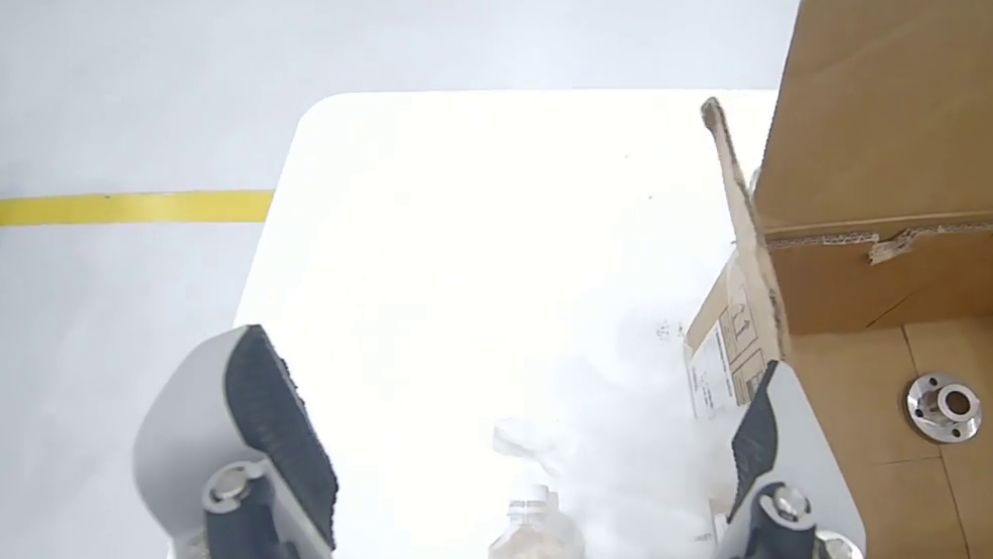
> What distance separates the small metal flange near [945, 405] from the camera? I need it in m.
0.356 meters
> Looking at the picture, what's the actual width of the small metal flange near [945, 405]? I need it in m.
0.059 meters
